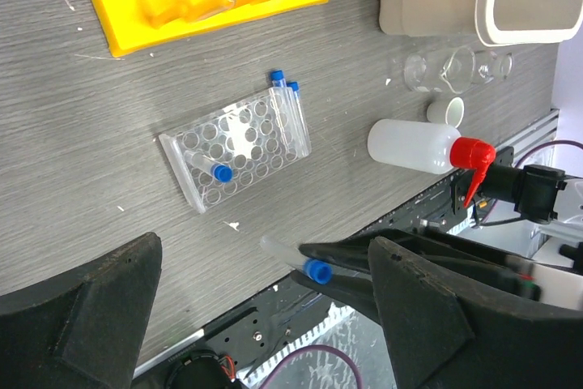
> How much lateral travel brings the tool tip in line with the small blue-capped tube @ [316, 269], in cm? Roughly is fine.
Right: 3 cm
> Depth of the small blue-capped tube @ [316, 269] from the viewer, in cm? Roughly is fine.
22 cm
